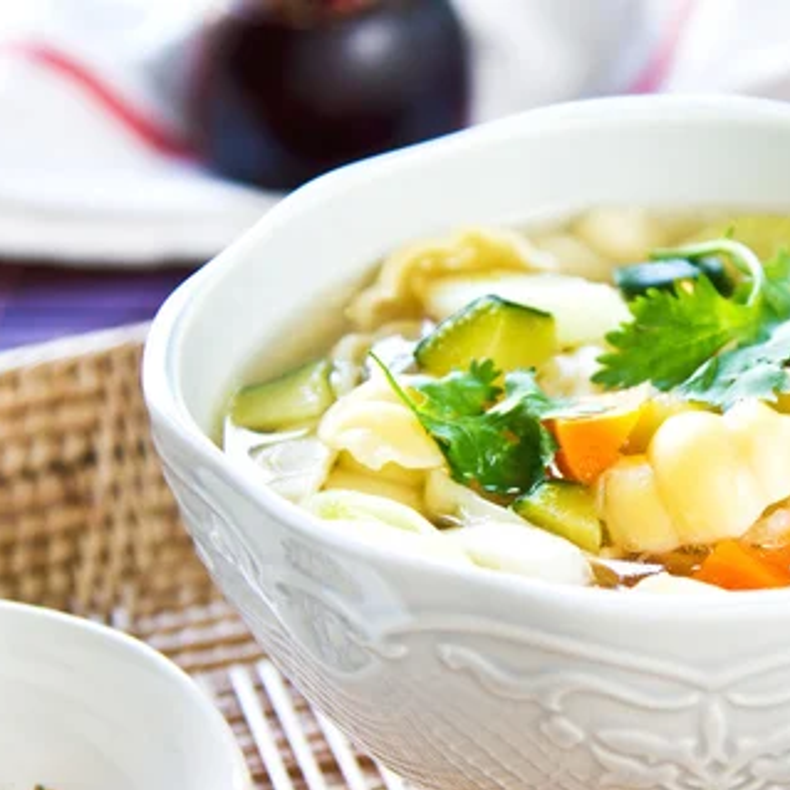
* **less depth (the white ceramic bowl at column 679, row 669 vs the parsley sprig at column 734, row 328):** the white ceramic bowl
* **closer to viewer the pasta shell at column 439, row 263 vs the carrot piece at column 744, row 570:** the carrot piece
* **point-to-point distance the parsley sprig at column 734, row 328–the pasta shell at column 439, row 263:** 0.056 meters
